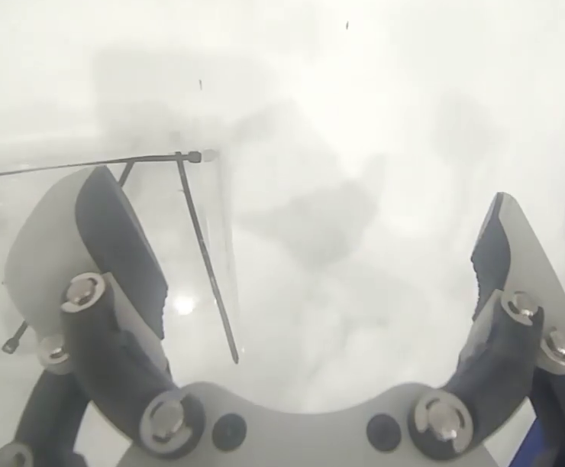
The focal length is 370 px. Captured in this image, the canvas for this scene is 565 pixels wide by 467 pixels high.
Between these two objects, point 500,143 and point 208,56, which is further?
point 500,143

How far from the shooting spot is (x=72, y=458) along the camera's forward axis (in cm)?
8.1

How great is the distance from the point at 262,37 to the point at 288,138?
4.8 cm

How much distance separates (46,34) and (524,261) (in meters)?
0.17

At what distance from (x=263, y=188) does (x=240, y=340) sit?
8.5cm

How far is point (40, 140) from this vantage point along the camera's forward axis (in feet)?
0.46

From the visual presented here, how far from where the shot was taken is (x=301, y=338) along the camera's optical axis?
0.23m

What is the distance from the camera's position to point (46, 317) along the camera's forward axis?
85 mm

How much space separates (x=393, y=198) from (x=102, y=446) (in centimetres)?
20.2

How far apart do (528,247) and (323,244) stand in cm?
12.1

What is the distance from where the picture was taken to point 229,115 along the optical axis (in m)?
0.16

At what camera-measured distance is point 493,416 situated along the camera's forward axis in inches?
2.65

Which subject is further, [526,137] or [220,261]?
[526,137]

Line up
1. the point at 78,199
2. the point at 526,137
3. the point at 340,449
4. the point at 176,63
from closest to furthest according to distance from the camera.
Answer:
the point at 340,449, the point at 78,199, the point at 176,63, the point at 526,137

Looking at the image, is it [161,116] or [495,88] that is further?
[495,88]

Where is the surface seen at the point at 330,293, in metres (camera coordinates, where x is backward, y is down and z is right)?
(-0.222, 0.035, 0.029)

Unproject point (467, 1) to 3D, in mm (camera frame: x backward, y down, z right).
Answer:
(-186, -134, 107)

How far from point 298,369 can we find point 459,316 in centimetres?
13.6

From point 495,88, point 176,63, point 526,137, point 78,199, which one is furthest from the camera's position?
point 526,137

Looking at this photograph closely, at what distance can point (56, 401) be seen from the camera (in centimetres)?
8.3

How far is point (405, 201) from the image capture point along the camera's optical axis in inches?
8.65

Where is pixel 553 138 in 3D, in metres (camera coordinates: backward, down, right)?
(-0.255, -0.071, 0.208)

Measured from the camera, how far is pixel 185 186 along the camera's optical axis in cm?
16.8
